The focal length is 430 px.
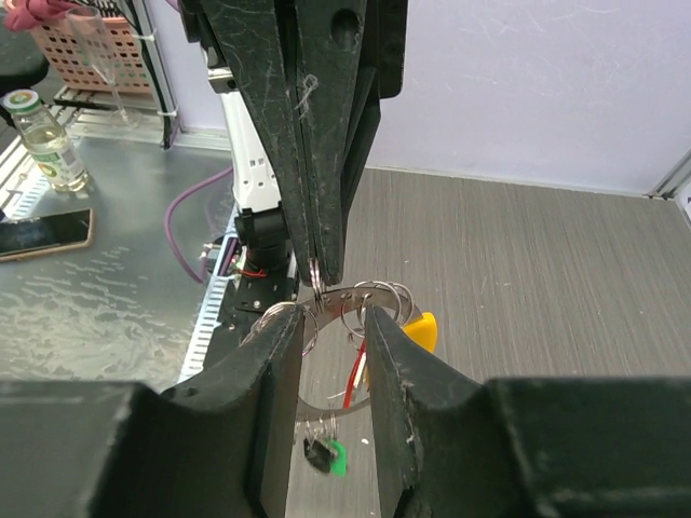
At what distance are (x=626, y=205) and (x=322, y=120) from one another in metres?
0.892

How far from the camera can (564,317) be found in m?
0.656

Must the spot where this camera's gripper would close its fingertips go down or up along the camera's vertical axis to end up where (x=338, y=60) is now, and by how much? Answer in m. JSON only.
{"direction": "up", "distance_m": 0.074}

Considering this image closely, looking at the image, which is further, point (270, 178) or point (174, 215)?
point (174, 215)

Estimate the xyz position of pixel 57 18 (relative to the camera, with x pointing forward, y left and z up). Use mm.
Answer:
(766, 515, 447)

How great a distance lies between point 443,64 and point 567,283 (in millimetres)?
423

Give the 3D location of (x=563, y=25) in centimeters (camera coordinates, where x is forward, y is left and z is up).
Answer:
(65.1, -34.7, 37.1)

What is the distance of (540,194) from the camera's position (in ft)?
2.678

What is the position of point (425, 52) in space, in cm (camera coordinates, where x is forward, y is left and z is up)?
(70.5, -14.4, 35.4)

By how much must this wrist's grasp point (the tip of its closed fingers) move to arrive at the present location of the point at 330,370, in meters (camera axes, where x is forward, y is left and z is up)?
(0.435, 0.010, -0.129)

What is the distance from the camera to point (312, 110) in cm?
12.2

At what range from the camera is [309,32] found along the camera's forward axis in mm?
113

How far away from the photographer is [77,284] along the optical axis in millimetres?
638

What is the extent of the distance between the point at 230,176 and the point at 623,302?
0.711 meters

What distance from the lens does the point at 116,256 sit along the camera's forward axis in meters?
0.673

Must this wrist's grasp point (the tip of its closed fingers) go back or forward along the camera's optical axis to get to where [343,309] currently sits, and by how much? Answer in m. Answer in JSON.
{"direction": "forward", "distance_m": 0.025}

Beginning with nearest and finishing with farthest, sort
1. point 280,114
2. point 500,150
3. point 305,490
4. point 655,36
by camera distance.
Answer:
point 280,114, point 305,490, point 655,36, point 500,150

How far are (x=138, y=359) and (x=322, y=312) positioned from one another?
49.8 cm

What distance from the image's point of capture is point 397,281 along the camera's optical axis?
67.9 cm

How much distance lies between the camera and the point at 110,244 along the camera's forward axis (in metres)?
0.686

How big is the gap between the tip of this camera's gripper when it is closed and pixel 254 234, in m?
0.429

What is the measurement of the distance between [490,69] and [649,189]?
45.9 cm

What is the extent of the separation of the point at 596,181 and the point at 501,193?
9.44 inches

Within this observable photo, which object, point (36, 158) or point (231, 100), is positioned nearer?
point (231, 100)

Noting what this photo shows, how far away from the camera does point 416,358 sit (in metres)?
0.094

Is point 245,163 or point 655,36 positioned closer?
point 245,163

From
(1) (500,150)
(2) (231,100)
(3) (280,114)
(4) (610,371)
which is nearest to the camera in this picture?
(3) (280,114)
